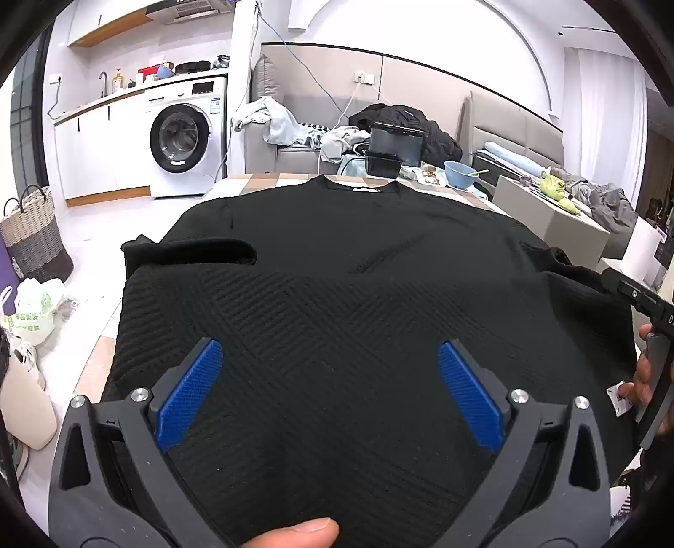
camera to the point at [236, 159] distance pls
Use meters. 1.64 m, roughly.
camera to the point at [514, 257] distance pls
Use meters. 0.43 m, roughly.
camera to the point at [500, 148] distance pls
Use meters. 2.24 m, roughly.
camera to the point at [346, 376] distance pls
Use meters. 0.20 m, roughly.
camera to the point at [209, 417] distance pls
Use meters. 0.15 m, roughly.
